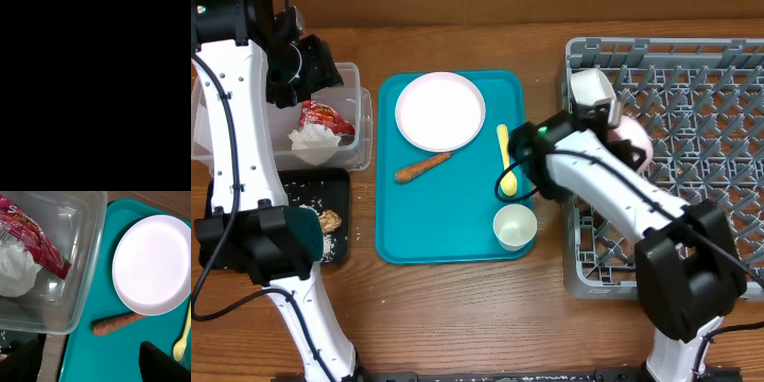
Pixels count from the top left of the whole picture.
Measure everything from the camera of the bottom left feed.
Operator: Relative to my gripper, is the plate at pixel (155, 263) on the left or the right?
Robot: right
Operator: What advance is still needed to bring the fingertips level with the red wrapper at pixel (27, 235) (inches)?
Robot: 7.7
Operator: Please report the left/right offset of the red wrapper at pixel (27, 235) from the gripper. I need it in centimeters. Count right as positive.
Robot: -9.5
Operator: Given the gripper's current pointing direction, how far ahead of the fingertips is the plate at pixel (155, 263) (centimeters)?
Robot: 25.4
